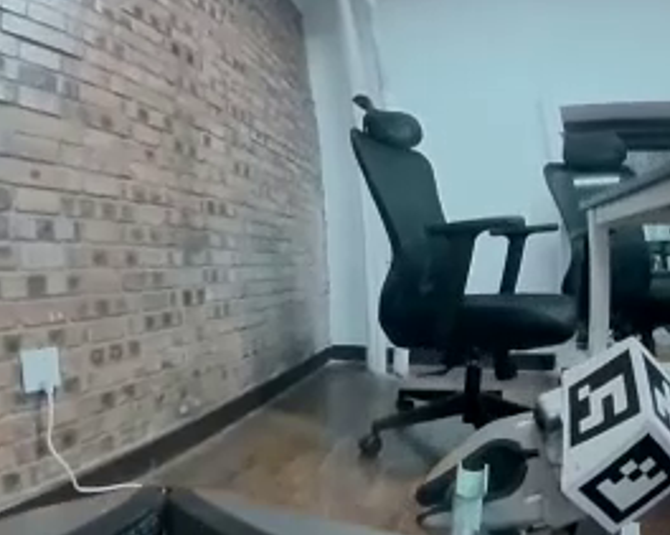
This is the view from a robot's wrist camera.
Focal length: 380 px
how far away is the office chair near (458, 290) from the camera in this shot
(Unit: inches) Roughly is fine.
About 42 inches
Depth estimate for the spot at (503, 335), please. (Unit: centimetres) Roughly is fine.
About 103 centimetres
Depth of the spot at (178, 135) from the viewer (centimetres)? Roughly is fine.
About 114 centimetres
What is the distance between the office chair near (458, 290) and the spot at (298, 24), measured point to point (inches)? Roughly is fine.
About 85 inches
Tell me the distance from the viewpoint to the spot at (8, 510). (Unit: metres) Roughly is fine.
About 0.49 metres
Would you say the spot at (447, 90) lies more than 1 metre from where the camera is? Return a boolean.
True
